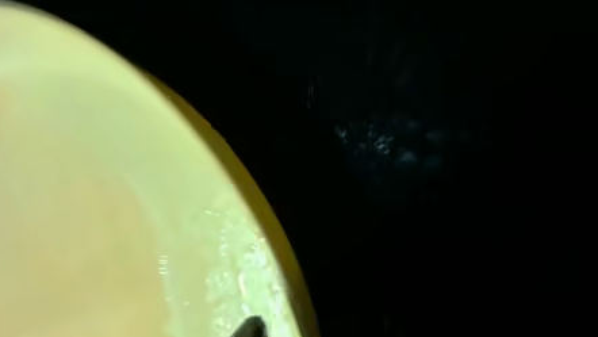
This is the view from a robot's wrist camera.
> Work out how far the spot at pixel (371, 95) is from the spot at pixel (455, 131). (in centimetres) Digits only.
1.9
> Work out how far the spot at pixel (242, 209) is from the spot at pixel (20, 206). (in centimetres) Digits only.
8.8
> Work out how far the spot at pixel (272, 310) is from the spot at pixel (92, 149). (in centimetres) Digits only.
6.9
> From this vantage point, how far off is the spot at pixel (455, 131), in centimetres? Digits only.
8.6
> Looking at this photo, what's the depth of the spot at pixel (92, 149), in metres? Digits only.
0.128
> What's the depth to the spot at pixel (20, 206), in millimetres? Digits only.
147
